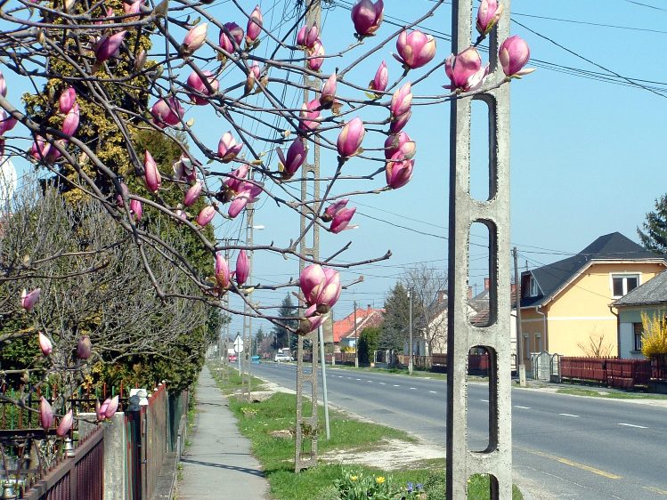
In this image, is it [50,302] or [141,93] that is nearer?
[141,93]

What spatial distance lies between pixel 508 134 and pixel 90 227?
6963mm

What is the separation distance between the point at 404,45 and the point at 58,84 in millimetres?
5138

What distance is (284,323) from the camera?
2697mm

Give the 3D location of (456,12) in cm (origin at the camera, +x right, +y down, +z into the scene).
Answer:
(72, -140, 552)

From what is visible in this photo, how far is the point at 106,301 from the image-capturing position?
11.4 m

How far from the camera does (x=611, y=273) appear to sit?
183ft

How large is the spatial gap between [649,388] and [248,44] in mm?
36414

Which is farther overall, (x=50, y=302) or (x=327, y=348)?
(x=327, y=348)

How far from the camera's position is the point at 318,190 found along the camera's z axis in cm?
1580

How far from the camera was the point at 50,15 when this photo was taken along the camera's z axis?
2754mm

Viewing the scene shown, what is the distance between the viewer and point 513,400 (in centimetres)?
2984

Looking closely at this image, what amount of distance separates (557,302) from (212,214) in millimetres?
55162

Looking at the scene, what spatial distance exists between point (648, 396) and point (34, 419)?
26.1 metres

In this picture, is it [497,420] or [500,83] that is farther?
[497,420]

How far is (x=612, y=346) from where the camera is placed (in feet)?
186

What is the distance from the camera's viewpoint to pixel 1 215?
34.6 ft

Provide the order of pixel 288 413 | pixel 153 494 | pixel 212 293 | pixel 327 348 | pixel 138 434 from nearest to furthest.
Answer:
pixel 212 293 < pixel 138 434 < pixel 153 494 < pixel 327 348 < pixel 288 413

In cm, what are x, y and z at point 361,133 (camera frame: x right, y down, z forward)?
(7, -30, 241)

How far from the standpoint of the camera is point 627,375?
3878cm

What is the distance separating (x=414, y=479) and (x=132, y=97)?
397 inches

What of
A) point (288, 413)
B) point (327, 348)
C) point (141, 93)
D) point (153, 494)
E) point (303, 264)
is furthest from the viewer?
point (288, 413)

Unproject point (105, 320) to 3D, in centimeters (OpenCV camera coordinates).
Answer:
(-277, 86, 1145)
